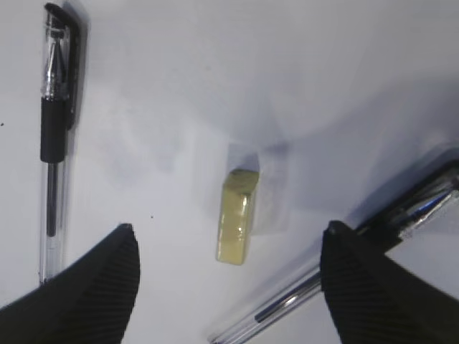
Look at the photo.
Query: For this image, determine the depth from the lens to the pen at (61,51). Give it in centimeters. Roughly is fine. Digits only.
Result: 15
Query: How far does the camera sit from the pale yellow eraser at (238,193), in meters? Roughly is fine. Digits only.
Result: 0.13
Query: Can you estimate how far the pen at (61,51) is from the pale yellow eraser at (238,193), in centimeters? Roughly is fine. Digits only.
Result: 9
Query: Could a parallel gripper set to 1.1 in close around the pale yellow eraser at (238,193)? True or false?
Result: true
